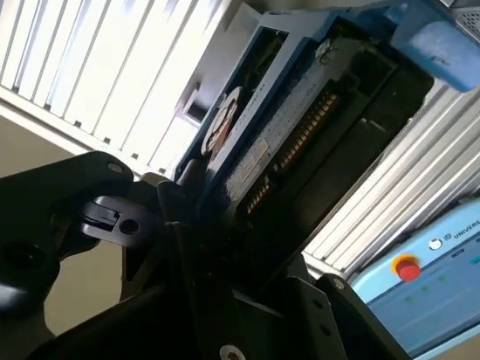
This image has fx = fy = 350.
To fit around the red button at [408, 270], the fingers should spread 29 mm.
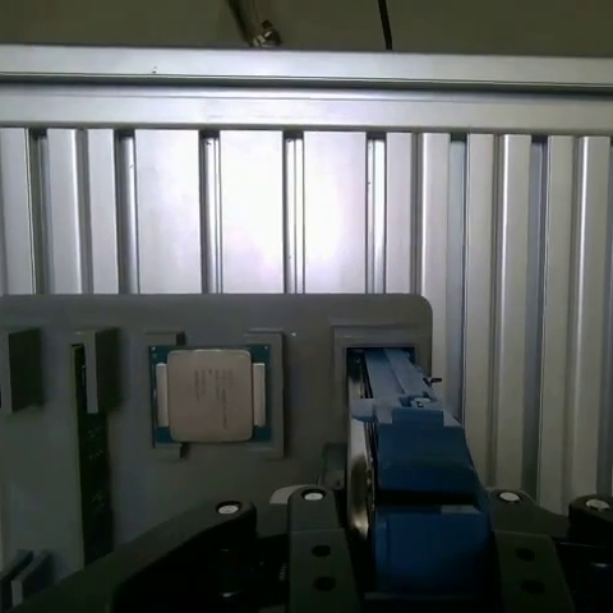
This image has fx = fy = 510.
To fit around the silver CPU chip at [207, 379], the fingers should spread 37 mm.
